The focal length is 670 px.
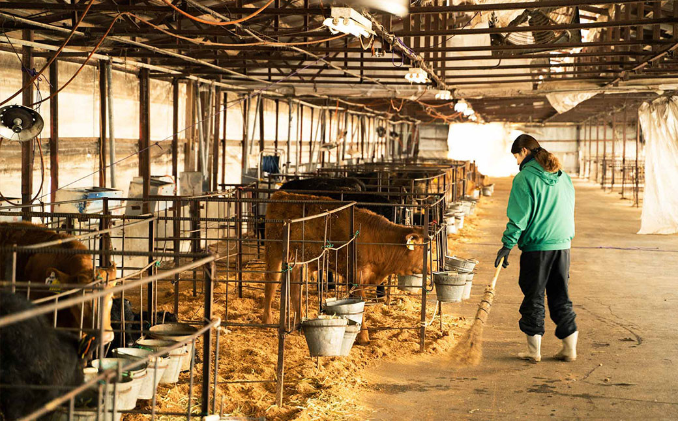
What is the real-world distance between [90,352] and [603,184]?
105ft

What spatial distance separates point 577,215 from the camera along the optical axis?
2152cm

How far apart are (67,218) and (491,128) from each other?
31.2 meters

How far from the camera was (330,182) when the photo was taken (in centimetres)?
1170

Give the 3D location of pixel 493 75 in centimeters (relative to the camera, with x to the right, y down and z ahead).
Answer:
(289, -251, 1256)

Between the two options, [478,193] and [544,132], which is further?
[544,132]

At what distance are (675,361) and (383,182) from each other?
766 cm

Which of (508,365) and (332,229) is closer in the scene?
(508,365)

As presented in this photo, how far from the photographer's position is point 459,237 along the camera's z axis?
15.9 metres

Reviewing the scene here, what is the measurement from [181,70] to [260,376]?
7.99 m

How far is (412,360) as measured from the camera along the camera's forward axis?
7000mm

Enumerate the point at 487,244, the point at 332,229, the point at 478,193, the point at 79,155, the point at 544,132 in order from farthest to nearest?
1. the point at 544,132
2. the point at 478,193
3. the point at 487,244
4. the point at 79,155
5. the point at 332,229

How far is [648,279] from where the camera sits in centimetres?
1119

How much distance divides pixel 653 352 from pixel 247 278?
5.57 meters

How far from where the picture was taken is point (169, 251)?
422 inches

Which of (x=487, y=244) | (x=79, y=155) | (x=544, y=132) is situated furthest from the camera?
(x=544, y=132)

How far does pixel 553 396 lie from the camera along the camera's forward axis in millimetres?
5906

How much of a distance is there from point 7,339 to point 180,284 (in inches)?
270

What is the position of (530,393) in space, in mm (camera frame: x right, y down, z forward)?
(1705, 1630, 5973)

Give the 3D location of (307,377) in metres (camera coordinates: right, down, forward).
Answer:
(-0.29, 1.54, 6.18)

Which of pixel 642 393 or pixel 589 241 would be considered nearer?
pixel 642 393

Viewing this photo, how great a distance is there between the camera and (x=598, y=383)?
6.25 meters

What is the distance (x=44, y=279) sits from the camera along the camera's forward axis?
586 centimetres
